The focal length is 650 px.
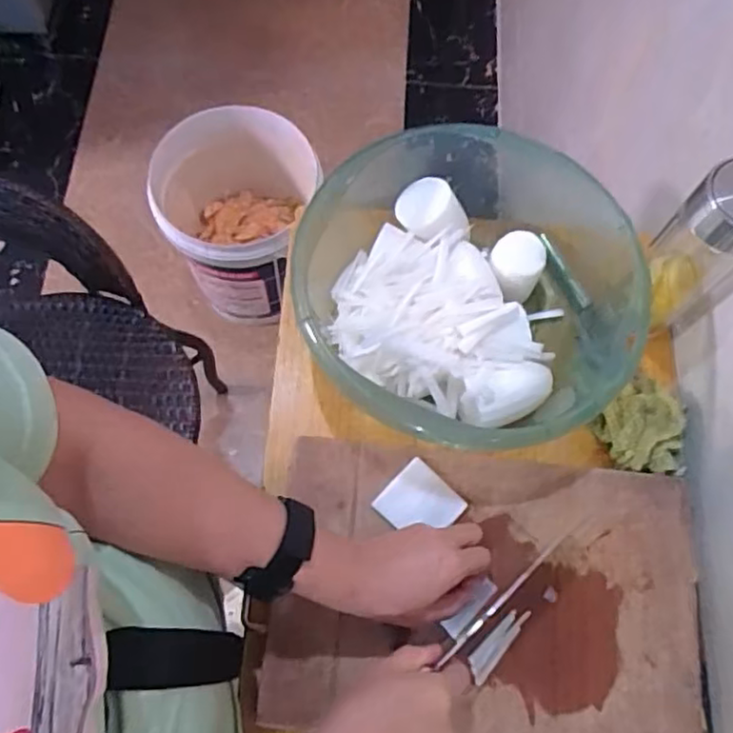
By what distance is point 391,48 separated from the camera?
5.494 feet

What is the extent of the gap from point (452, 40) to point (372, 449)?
1.44m

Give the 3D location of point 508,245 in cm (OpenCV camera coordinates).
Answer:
(13.7, -11.7, 62.6)

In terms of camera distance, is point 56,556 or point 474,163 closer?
point 56,556

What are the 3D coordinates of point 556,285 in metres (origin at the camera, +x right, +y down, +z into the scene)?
(0.192, -0.082, 0.658)

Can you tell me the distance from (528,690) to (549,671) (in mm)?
23

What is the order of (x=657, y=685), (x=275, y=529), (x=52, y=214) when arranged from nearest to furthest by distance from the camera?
1. (x=275, y=529)
2. (x=657, y=685)
3. (x=52, y=214)

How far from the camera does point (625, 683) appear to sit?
52.4 centimetres

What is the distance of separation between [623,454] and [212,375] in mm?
897

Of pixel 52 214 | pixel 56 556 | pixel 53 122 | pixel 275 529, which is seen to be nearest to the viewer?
pixel 56 556

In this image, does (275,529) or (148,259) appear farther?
(148,259)

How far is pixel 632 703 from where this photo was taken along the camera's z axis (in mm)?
520

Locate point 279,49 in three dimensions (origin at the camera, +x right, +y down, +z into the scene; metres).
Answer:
(-0.232, -0.839, 1.736)

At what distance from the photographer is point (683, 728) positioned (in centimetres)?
51.6

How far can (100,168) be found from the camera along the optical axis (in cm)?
158.5

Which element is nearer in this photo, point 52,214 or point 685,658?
point 685,658

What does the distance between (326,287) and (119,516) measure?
0.31 m

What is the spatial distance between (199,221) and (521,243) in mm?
931

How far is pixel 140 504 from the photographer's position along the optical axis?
37.7cm

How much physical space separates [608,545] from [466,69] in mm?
1438

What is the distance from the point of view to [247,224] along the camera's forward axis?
1.36 metres

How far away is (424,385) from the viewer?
579mm

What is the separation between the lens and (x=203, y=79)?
1721 mm
